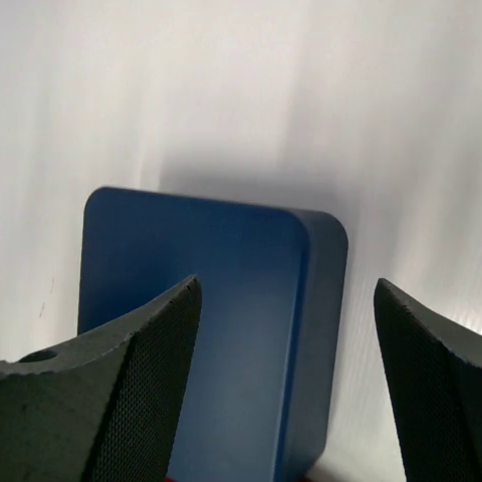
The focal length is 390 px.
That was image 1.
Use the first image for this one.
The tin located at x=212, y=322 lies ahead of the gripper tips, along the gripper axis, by 3.2 cm.
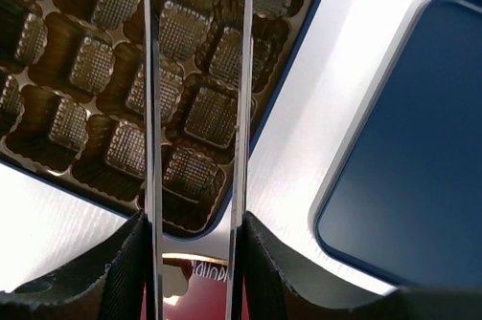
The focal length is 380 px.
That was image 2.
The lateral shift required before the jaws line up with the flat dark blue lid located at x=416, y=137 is 14.3 cm right.
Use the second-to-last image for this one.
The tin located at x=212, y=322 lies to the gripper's left.
